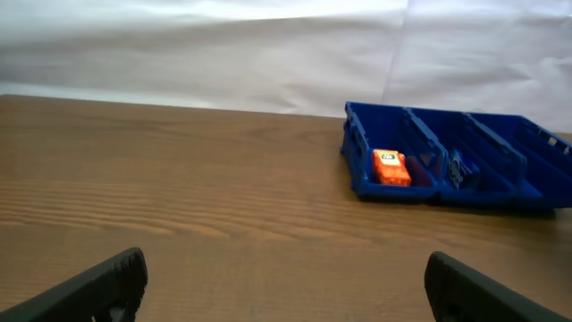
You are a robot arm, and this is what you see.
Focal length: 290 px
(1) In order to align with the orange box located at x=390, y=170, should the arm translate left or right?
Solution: right
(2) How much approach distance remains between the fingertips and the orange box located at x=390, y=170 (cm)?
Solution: 26.9 cm
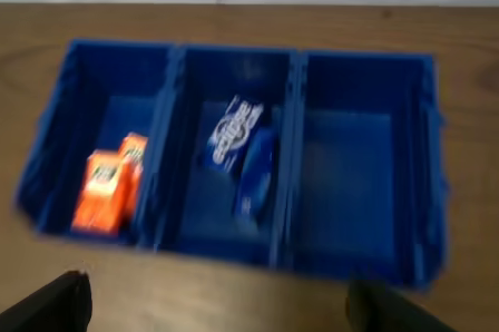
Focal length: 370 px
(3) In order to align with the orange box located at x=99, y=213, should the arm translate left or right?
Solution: left
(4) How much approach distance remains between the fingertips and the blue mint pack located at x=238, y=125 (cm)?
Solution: 23.0 cm
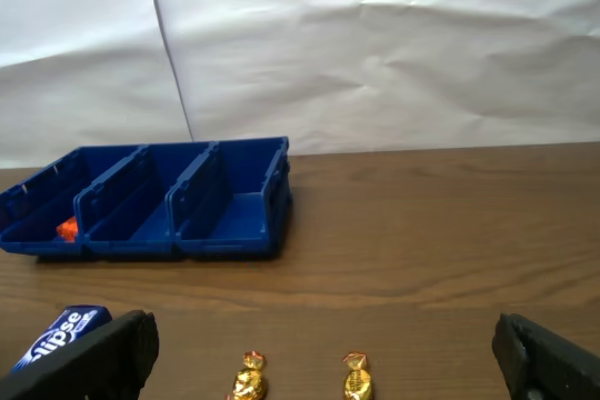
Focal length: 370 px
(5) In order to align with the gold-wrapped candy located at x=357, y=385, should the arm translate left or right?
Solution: right
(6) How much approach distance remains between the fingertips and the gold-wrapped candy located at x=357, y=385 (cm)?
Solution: 8.6 cm
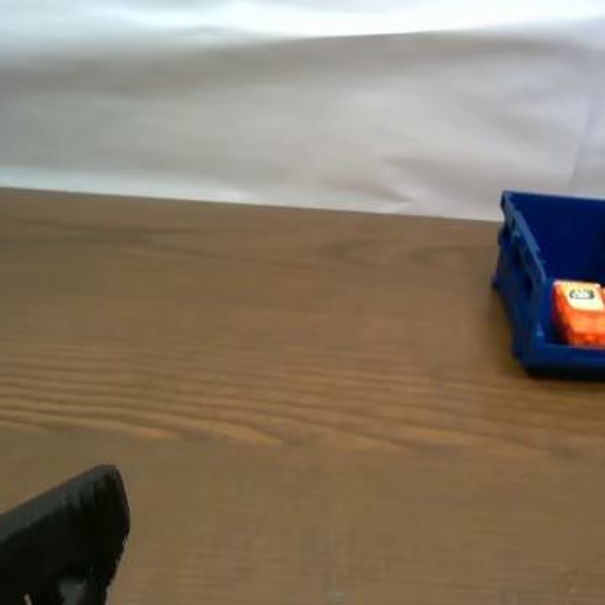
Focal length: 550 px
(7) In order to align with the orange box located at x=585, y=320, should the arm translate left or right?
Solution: right
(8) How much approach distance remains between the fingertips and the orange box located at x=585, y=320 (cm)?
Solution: 26.9 cm
